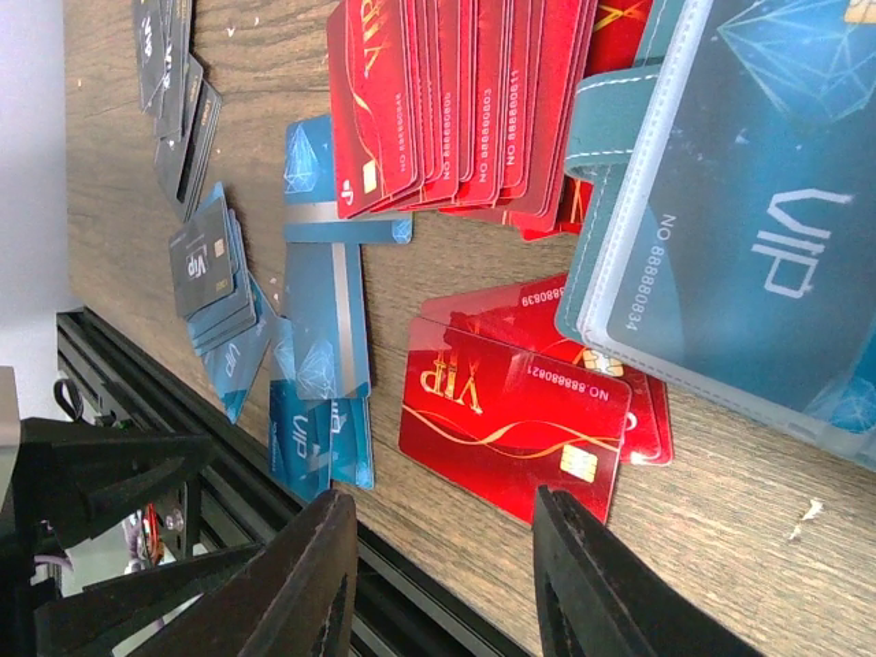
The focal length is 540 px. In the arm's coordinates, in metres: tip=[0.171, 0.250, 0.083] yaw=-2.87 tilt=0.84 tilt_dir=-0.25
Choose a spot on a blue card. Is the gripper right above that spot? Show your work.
Blue card: at (323, 297)
Spot straight below the gripper: (624, 445)
Error right in the image: about -0.135 m
Error up in the image: about 0.040 m
Image right, in the arm's axes = (cos(yaw), sin(yaw)) = (cos(-2.87), sin(-2.87)) = (-0.963, -0.268)
Image up, in the arm's axes = (-sin(yaw), cos(yaw)) = (0.268, -0.963)
Move = error right * image right + error up * image up = -0.135 * (-0.963, -0.268) + 0.040 * (0.268, -0.963) = (0.141, -0.002) m
New position = tip + move = (0.171, 0.250) + (0.141, -0.002) = (0.312, 0.248) m
Distance to move = sqrt(0.141^2 + (-0.002)^2) = 0.141 m
Lined up (within 0.02 m)? 0.141 >= 0.02, so no
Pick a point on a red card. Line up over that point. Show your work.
Red card: at (507, 420)
Spot straight below the gripper: (624, 445)
Error right in the image: about -0.038 m
Error up in the image: about 0.000 m
Image right, in the arm's axes = (cos(yaw), sin(yaw)) = (cos(-2.87), sin(-2.87)) = (-0.963, -0.268)
Image up, in the arm's axes = (-sin(yaw), cos(yaw)) = (0.268, -0.963)
Move = error right * image right + error up * image up = -0.038 * (-0.963, -0.268) + 0.000 * (0.268, -0.963) = (0.037, 0.010) m
New position = tip + move = (0.171, 0.250) + (0.037, 0.010) = (0.208, 0.260) m
Distance to move = sqrt(0.037^2 + 0.010^2) = 0.038 m
Already lined up (within 0.02 m)? 0.038 >= 0.02, so no
